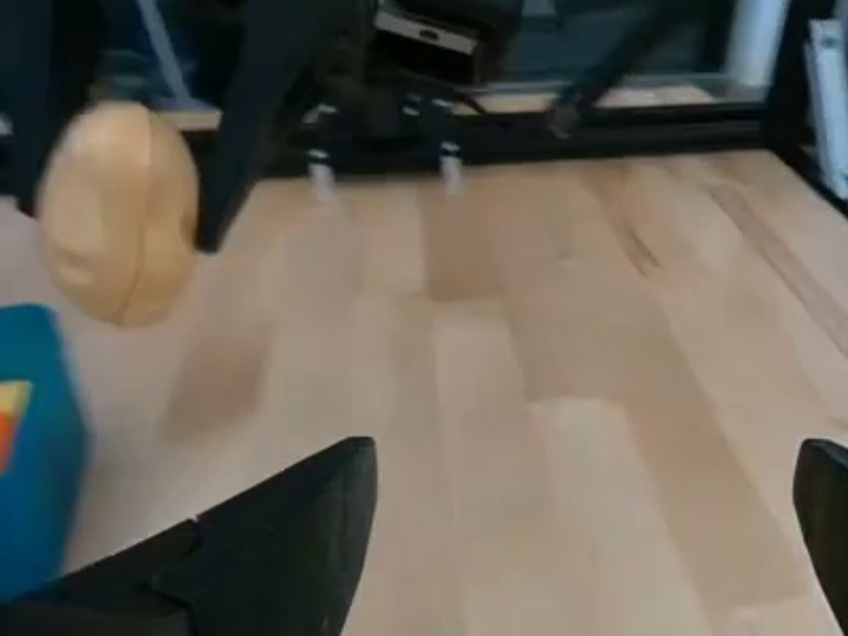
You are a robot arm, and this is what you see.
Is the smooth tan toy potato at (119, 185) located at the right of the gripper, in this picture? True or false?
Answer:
false
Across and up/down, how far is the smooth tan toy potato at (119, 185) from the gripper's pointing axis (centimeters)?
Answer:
11.0 left / 3.7 up
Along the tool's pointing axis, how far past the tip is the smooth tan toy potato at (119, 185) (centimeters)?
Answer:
7.2
